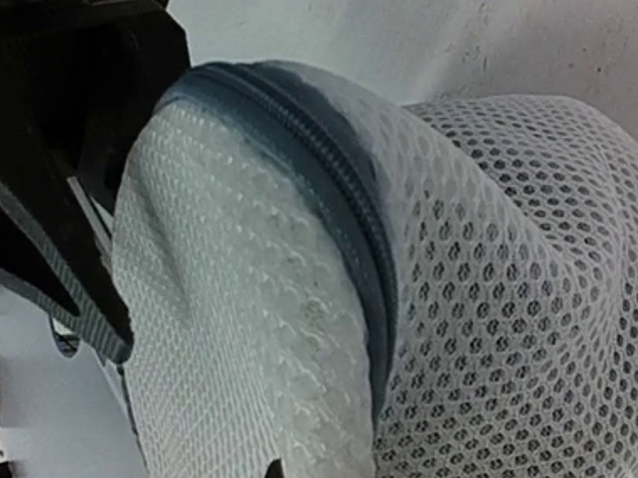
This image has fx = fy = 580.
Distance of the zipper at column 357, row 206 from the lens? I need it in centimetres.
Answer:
7.9 cm
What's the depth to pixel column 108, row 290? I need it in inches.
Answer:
4.9 in
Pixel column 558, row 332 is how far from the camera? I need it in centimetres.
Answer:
10.1 cm
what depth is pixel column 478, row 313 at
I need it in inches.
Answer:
3.8 in
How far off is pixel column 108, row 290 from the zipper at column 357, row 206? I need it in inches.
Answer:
2.8 in
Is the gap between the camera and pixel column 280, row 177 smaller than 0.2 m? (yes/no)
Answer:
yes
